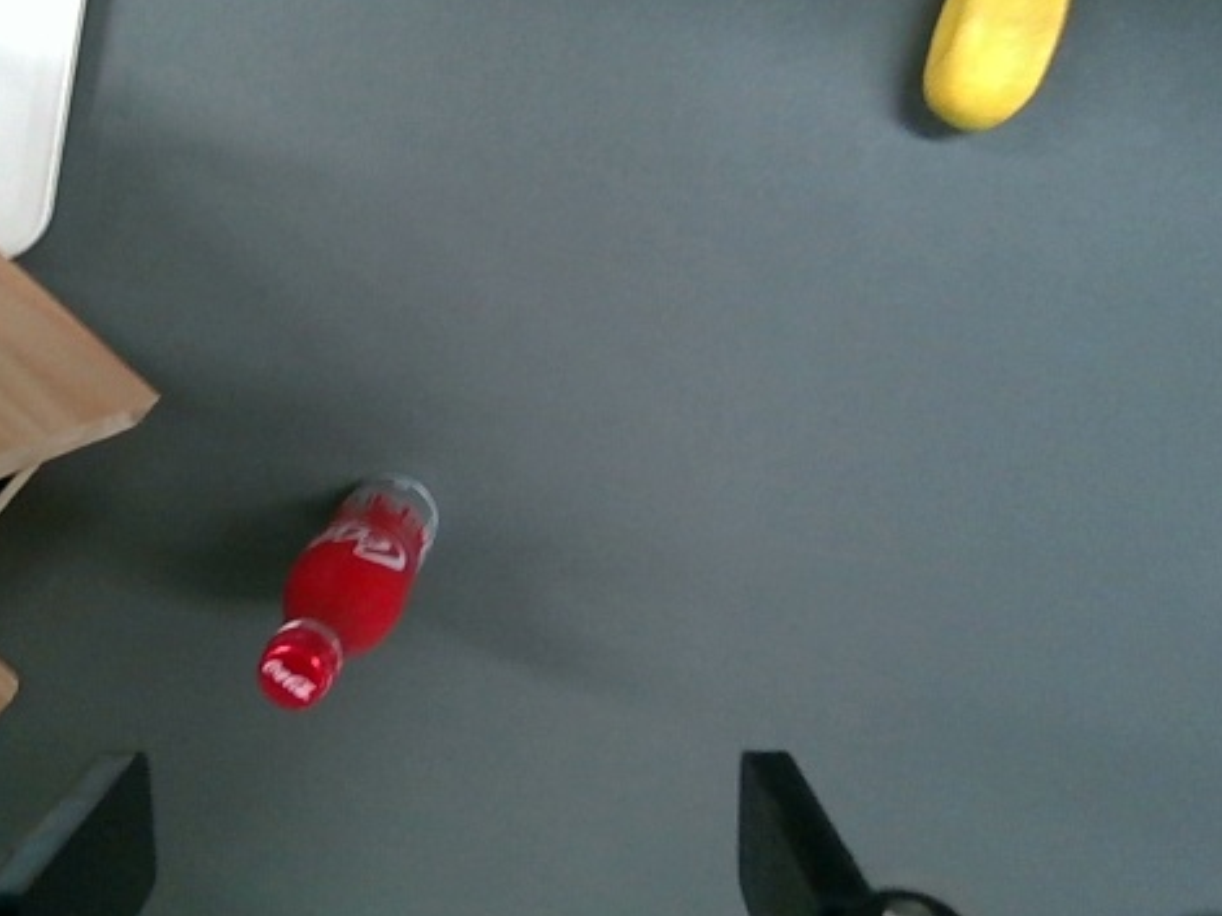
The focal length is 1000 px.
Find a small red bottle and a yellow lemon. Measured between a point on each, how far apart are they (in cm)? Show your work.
Small red bottle: at (343, 595), depth ≈ 41.7 cm
Yellow lemon: at (997, 27), depth ≈ 42.9 cm
Gap in the image plane ≈ 37.1 cm
Depth gap = 42.9 − 41.7 = 1.2 cm
Straight-line distance = √(gap in the image plane² + depth gap²) = √(37.1² + 1.2²) = 37.1 cm
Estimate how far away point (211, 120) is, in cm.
51.3
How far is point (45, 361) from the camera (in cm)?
33.5
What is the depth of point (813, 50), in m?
0.485
